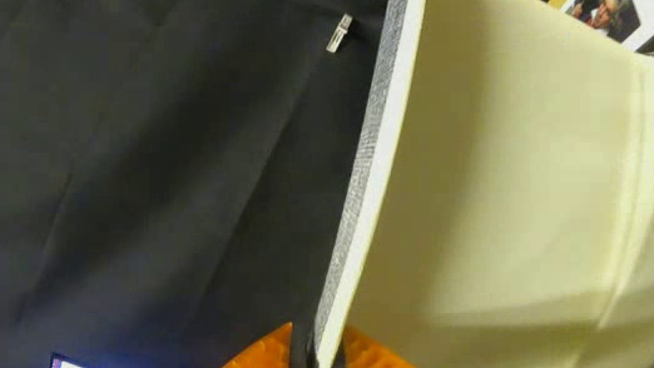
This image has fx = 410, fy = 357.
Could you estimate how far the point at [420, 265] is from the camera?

16.8 cm

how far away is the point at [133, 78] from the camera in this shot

86.8 cm

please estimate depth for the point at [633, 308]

19.2 cm

